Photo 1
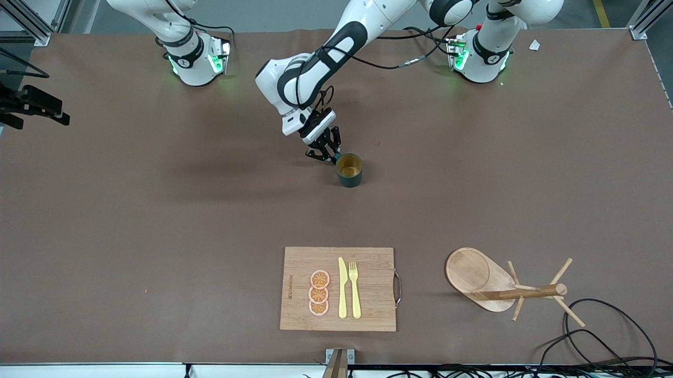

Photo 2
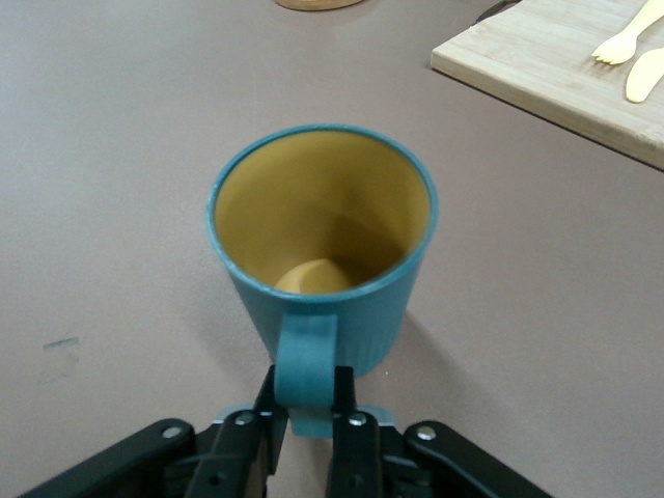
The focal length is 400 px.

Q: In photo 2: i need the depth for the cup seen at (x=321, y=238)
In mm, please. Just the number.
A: 217
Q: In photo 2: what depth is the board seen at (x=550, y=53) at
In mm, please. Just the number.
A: 338
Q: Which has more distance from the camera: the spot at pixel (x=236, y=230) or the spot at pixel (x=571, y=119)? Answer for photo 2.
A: spot at pixel (x=571, y=119)
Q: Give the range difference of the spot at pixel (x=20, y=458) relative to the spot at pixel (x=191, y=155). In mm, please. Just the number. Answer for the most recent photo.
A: -130
